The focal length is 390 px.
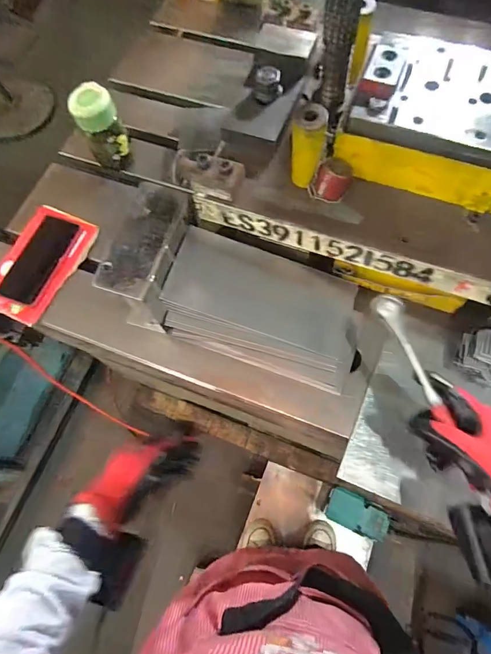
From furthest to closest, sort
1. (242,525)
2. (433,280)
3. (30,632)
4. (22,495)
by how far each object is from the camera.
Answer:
1. (22,495)
2. (242,525)
3. (433,280)
4. (30,632)

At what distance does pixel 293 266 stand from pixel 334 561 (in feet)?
1.63

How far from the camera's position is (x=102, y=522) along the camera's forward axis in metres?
0.41

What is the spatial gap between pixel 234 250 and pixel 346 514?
36.90 inches

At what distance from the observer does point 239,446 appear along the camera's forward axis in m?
1.25

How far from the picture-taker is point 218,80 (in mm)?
845

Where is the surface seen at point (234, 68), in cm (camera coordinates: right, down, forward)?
(-2.2, -55.3, 85.9)

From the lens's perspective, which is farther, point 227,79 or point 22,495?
point 22,495

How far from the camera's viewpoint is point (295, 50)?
0.56m

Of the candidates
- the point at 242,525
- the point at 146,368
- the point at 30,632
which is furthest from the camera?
the point at 242,525

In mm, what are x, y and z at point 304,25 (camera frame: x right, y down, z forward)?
(92, -461, 610)

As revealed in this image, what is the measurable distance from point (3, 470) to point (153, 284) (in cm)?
121.8

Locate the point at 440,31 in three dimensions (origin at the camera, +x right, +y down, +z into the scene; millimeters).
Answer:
(579, -873, 1159)

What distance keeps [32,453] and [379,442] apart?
1.35 meters

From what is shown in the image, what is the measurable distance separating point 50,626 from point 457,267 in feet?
1.85

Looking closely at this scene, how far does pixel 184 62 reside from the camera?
86.4 cm

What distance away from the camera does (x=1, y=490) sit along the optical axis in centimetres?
135.2

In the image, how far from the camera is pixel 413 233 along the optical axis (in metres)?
0.49

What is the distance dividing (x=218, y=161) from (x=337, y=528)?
4.016 feet

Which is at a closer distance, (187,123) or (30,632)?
(30,632)

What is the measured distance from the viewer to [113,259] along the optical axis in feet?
1.70

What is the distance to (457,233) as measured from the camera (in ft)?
1.56

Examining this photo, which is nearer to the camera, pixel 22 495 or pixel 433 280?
pixel 433 280
